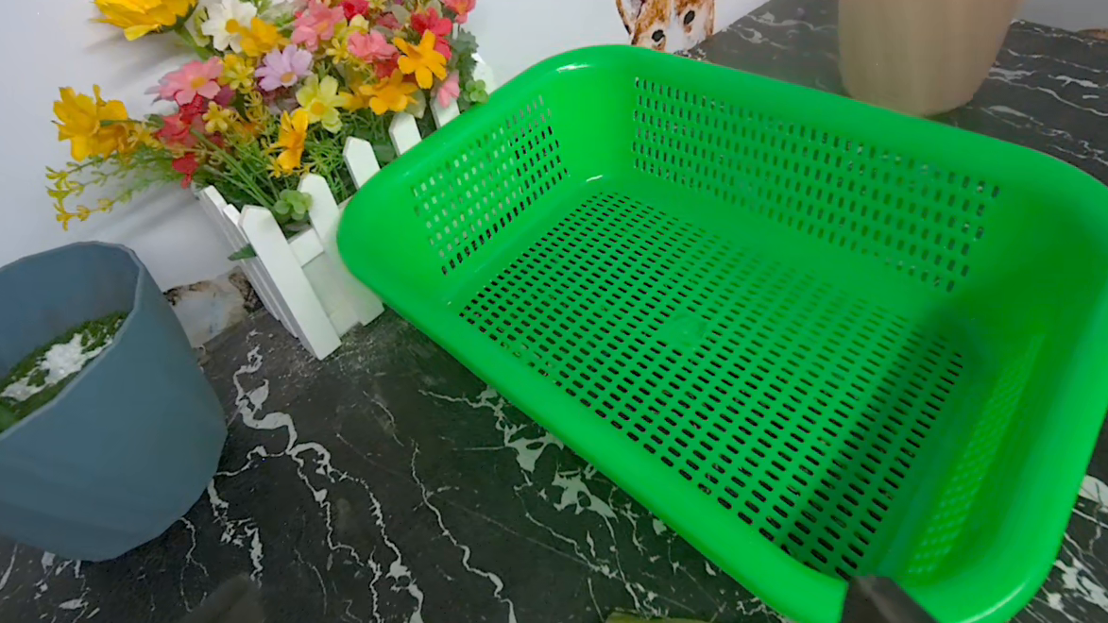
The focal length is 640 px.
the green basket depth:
16.1 in.
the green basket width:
14.7 in.
